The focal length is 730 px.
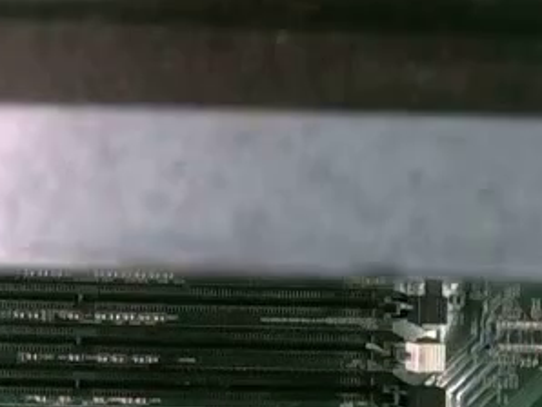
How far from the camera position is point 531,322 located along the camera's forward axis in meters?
0.19

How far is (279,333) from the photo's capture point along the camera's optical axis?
0.18m

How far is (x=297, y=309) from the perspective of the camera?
17.7 centimetres

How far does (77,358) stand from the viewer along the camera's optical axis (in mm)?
171

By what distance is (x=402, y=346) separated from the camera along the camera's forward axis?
6.66 inches

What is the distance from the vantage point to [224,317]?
0.17 m

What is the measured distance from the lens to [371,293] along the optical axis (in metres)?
0.18

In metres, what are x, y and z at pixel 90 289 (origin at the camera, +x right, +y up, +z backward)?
(-0.043, -0.021, -0.169)

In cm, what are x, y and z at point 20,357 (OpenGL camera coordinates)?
(-6.0, -3.7, -16.9)

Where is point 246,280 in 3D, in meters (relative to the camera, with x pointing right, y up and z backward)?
(-0.006, -0.019, -0.175)

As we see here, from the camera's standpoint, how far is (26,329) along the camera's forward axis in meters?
0.17

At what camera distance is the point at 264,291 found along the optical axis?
0.17 m
